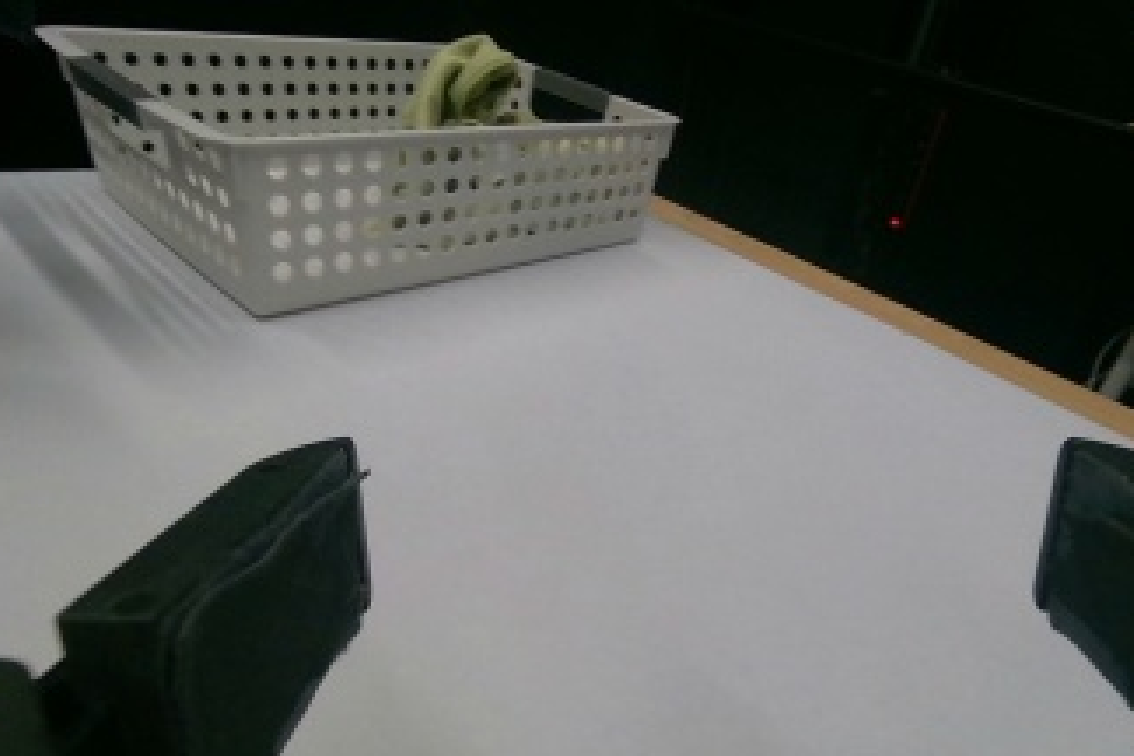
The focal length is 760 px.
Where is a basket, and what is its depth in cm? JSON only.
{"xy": [372, 194], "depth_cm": 35.4}
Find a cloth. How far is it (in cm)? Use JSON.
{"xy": [463, 82], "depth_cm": 41.6}
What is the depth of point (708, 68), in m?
1.80
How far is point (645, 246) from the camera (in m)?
0.51
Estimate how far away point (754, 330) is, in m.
0.43
